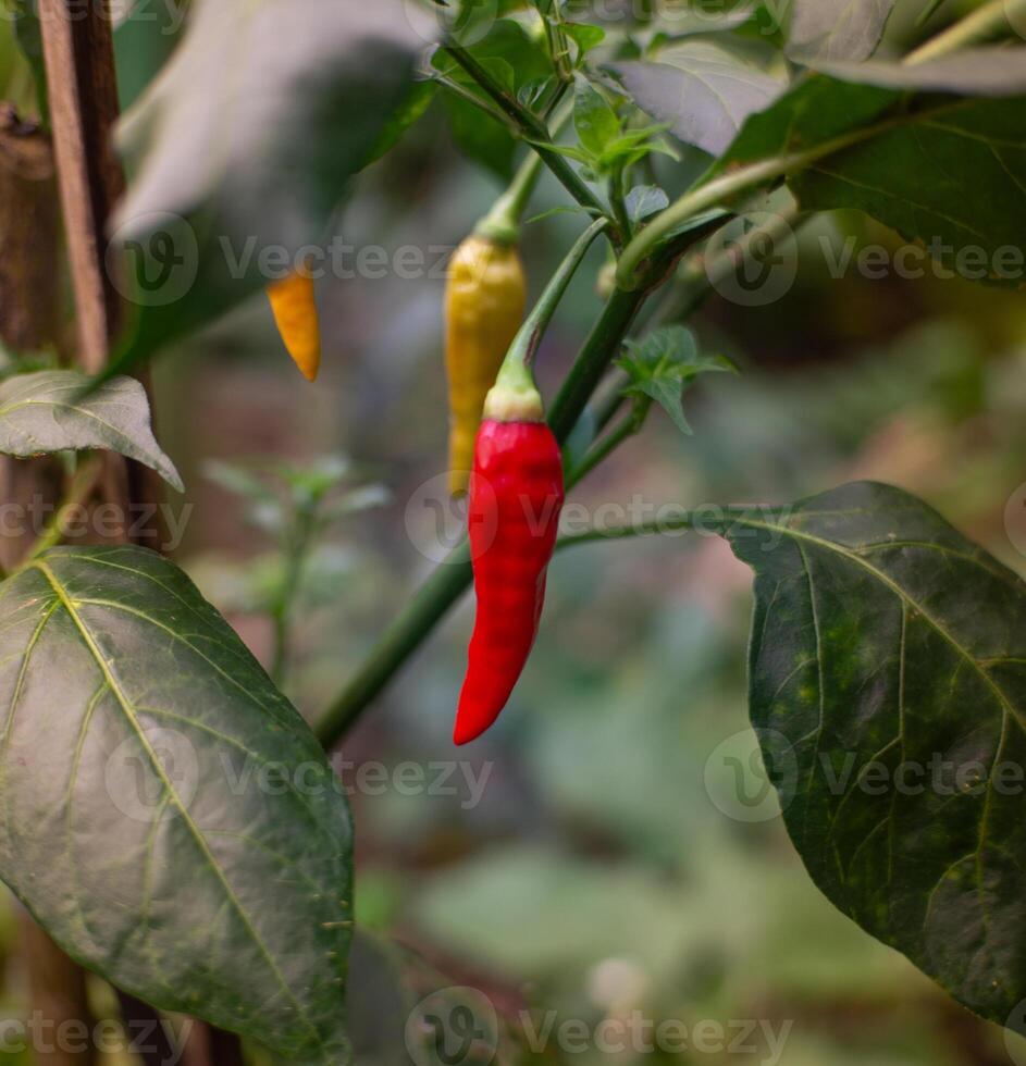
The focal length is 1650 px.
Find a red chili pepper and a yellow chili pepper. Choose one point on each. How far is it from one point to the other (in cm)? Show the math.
Red chili pepper: at (515, 515), depth ≈ 19.1 cm
Yellow chili pepper: at (478, 337), depth ≈ 21.9 cm
Gap across the image ≈ 2.4 cm
Depth gap = 21.9 - 19.1 = 2.8 cm
Distance = sqrt(gap across the image^2 + depth gap^2) = sqrt(2.4^2 + 2.8^2) = 3.7 cm
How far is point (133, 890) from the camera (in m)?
0.16
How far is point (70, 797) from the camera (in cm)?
16.4
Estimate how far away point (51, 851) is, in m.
0.16
